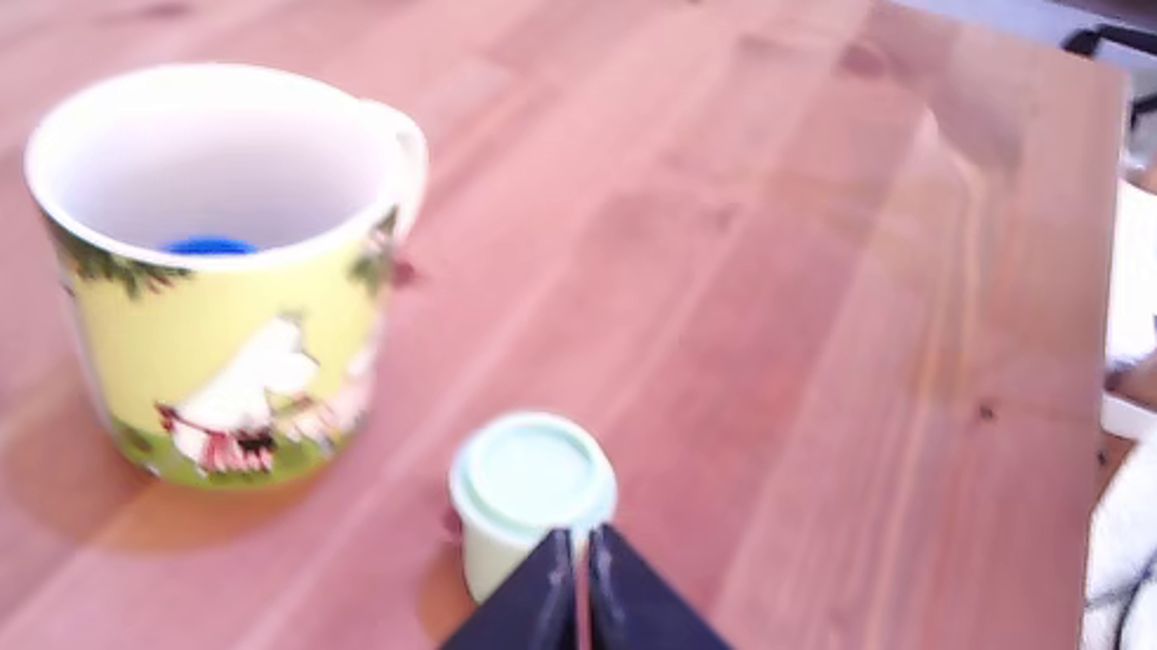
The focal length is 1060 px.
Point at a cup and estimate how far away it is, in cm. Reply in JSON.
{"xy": [227, 356], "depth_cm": 23.4}
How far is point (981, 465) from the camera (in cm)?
31.2
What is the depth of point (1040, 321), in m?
0.369
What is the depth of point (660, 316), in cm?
34.6
